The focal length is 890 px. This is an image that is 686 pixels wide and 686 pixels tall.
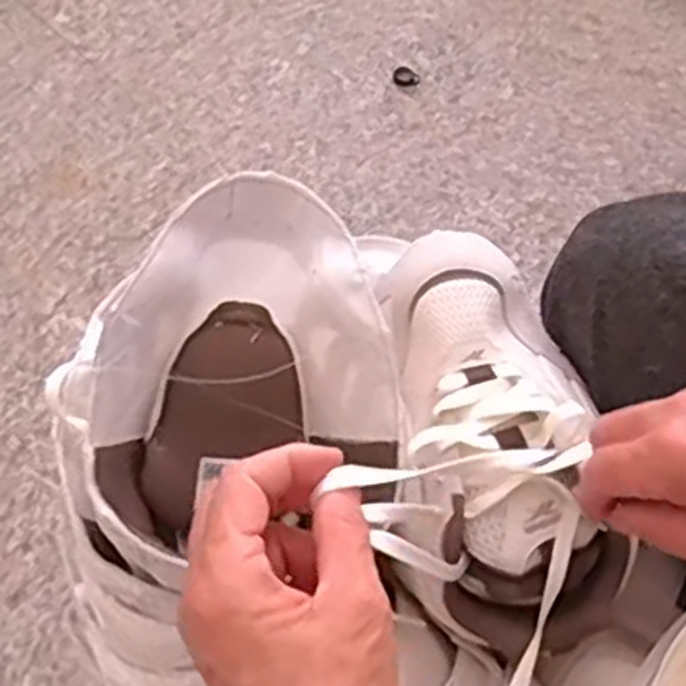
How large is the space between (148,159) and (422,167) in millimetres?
331

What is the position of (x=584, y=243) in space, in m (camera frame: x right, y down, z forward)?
(0.133, -0.055, 0.472)

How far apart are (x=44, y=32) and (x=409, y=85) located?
1.650 ft

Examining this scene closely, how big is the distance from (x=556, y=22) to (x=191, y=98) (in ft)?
1.553

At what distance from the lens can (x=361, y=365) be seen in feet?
1.527

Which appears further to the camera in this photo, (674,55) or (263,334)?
(674,55)

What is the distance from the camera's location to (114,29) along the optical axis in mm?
1182

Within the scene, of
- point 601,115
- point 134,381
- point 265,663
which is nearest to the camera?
point 265,663

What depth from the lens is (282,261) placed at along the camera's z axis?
0.463 metres

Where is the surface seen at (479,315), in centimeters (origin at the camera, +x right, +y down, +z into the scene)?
(7.2, -1.5, 46.4)

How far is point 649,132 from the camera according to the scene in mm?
989

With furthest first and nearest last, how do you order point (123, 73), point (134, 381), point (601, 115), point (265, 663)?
point (123, 73)
point (601, 115)
point (134, 381)
point (265, 663)

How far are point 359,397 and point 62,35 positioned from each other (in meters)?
0.924

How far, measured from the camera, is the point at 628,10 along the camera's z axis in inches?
41.98

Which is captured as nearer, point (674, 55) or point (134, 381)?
point (134, 381)

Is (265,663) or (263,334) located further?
(263,334)

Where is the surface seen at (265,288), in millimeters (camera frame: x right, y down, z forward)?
(-39, -29, 462)

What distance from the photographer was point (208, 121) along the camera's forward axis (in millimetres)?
1093

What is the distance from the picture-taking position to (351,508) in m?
0.344

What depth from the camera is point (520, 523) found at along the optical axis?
42.7cm

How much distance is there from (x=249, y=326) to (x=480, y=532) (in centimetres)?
15.3

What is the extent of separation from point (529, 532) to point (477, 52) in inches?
31.26

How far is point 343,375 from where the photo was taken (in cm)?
47.2
